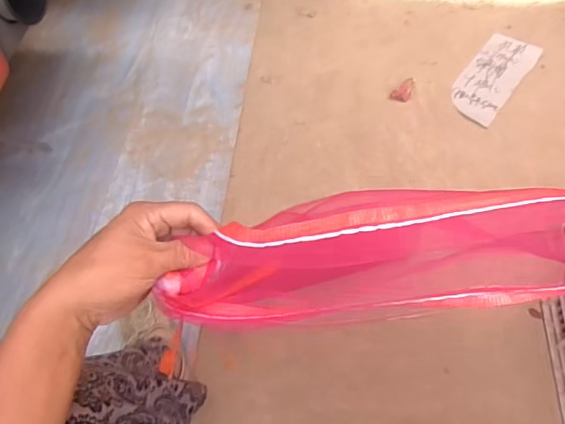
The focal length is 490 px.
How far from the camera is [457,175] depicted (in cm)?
104.6

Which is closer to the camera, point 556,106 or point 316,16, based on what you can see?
point 556,106

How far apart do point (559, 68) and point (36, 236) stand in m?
1.290

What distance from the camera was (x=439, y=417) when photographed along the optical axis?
0.823 metres

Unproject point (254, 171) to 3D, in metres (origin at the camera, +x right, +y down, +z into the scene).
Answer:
(-0.063, -0.090, 1.086)

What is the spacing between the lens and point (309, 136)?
113.4cm

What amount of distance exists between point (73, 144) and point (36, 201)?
15.4cm

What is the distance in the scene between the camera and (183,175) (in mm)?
1083

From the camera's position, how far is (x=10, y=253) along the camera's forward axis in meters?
0.992

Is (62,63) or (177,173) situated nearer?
(177,173)

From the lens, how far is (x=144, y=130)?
115.6 cm

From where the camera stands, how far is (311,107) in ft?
3.860

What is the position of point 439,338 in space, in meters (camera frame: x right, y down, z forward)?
(0.286, 0.231, 0.893)

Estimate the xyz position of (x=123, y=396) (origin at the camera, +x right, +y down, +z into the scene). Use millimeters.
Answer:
(-169, 196, 516)

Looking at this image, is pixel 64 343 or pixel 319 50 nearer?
pixel 64 343

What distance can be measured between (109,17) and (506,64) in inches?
41.30

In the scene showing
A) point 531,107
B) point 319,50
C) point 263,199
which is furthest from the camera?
point 319,50

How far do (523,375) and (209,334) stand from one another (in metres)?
0.553

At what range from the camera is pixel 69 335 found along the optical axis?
34.0 centimetres

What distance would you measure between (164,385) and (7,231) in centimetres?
61.2

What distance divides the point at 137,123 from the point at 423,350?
2.658 ft

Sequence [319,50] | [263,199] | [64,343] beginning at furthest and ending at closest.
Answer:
[319,50], [263,199], [64,343]

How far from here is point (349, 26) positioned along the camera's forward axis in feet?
4.323
